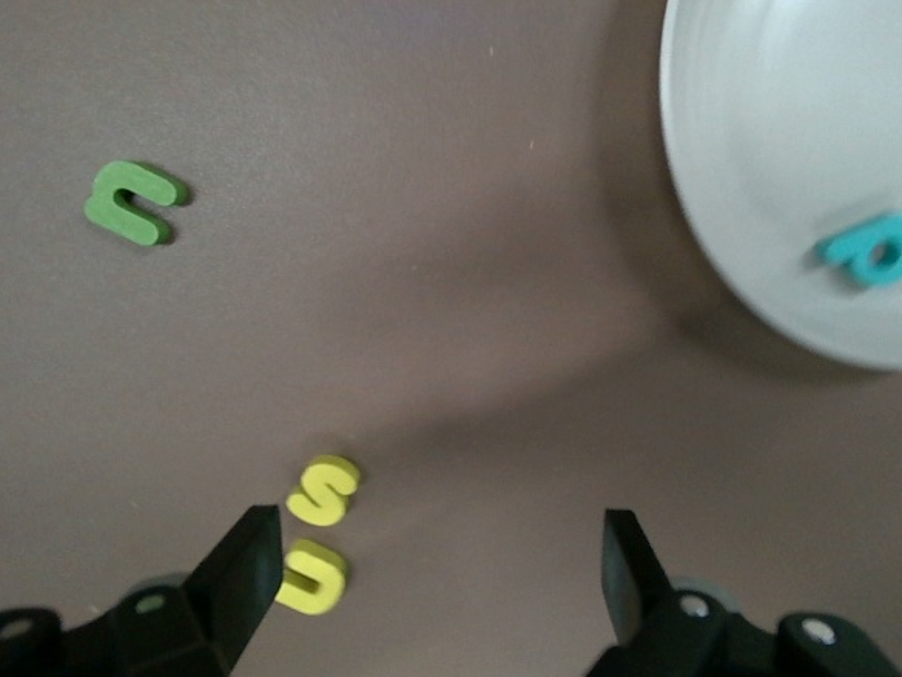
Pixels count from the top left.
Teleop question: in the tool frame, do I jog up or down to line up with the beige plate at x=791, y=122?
You'd move up.
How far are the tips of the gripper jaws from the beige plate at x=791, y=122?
Looks like 0.176 meters.
